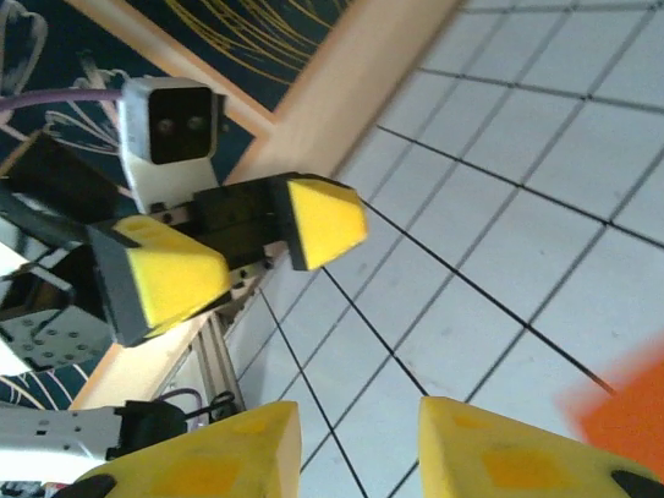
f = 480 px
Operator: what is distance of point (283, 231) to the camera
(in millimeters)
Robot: ~315 millimeters
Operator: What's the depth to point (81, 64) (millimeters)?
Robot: ~623 millimeters
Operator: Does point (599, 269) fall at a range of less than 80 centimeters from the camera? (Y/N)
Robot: Y
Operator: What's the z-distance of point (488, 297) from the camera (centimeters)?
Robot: ~41.7 centimeters
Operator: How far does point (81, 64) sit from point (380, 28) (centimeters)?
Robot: ~42.7 centimeters
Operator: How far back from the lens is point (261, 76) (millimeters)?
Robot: ~706 millimeters
